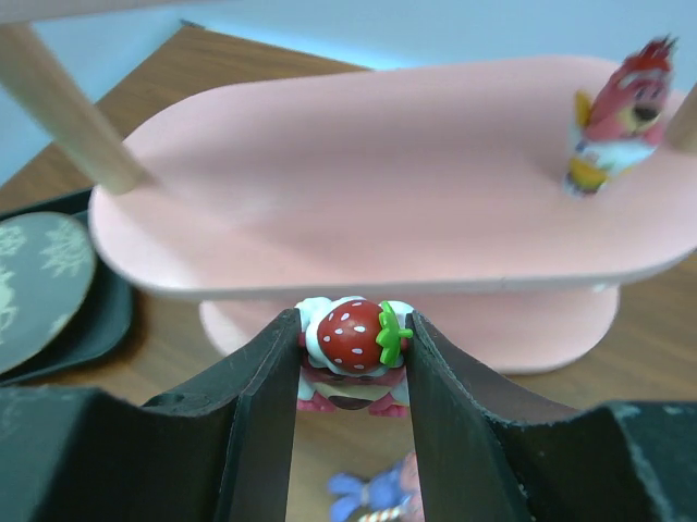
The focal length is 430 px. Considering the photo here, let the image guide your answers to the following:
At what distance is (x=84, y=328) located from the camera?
1.493ft

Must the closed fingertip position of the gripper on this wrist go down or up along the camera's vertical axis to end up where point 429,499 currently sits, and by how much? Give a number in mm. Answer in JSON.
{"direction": "down", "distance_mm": 33}

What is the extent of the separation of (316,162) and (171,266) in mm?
109

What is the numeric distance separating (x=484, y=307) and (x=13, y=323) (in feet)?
1.626

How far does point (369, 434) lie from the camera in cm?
37.2

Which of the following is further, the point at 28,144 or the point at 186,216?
the point at 28,144

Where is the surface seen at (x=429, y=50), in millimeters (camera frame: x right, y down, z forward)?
(99, -296, 579)

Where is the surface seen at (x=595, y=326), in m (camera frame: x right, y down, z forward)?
(0.205, 0.051, 0.367)

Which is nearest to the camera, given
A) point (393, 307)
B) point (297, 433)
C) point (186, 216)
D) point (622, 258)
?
point (393, 307)

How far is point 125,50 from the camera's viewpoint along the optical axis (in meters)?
0.713

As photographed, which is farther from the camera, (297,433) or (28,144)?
(28,144)

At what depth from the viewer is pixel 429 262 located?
0.229m

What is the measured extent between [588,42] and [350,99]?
0.342 meters

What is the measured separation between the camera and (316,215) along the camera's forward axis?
25.4 cm

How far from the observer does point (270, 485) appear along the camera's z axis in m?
0.087

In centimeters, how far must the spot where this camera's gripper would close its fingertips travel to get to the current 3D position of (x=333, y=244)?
9.9

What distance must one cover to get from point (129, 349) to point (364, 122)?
0.338m

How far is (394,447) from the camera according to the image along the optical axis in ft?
1.192

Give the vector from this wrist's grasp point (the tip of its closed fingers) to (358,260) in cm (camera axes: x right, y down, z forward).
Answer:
(0.2, -2.2, 8.6)

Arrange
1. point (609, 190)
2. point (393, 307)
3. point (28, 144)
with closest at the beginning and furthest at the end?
point (393, 307), point (609, 190), point (28, 144)

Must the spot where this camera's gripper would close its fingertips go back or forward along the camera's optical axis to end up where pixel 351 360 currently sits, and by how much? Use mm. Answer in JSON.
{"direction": "back", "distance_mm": 29}

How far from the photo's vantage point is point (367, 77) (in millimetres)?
312

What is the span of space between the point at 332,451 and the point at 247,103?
291 mm

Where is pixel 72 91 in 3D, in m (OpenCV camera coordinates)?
(-0.154, -0.095, 0.229)

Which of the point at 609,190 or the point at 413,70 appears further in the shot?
the point at 413,70

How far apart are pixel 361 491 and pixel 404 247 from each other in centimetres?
21.1

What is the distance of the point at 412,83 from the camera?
0.302 metres
